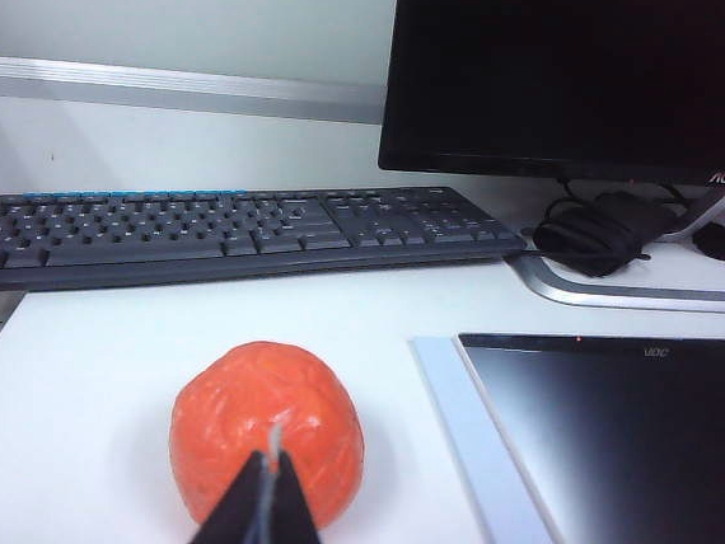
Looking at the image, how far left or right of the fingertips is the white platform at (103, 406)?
left 4.1 in

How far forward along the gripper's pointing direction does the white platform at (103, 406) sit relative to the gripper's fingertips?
5.7 in

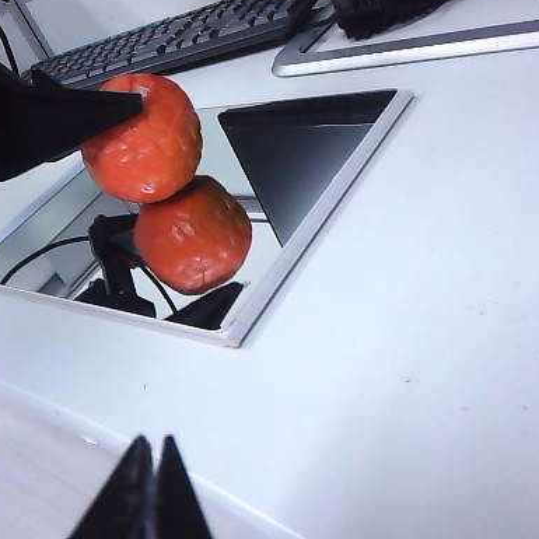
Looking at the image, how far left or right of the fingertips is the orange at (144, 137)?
left 1.4 in

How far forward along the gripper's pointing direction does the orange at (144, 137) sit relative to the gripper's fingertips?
9.8 in

